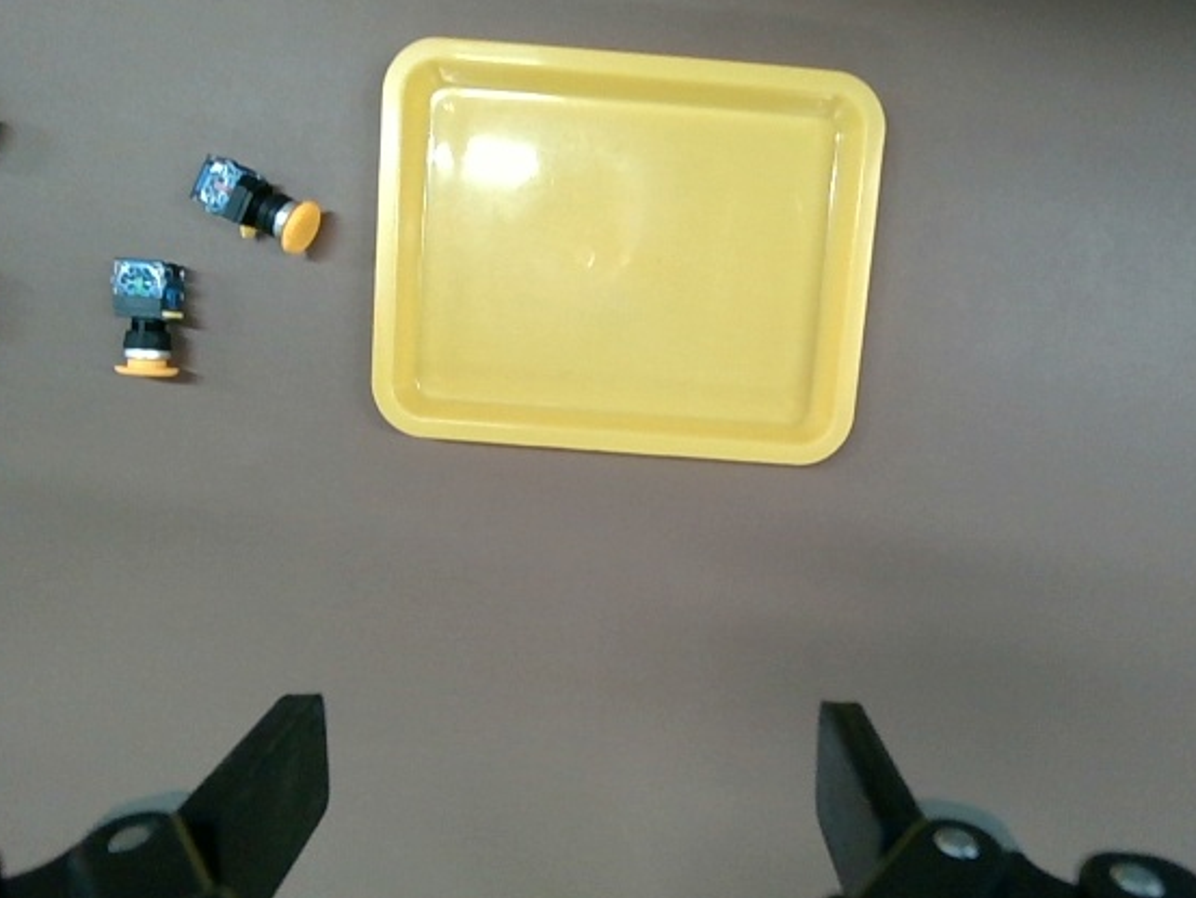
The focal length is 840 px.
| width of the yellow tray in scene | 13.3 inches. |
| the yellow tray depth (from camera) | 23.2 inches. |
